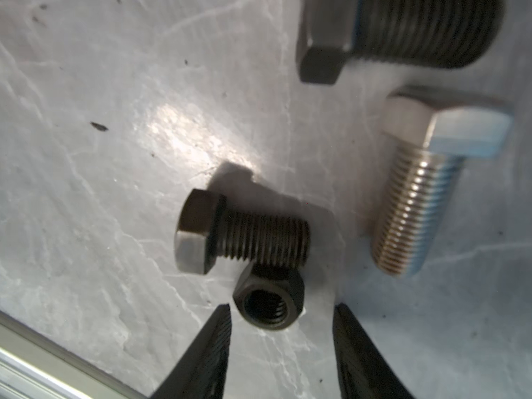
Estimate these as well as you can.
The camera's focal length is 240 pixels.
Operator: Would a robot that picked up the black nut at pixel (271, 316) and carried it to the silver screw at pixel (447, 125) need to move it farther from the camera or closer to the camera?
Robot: Closer.
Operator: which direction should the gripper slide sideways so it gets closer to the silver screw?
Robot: Right.
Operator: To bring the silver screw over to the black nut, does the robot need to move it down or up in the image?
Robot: Down.
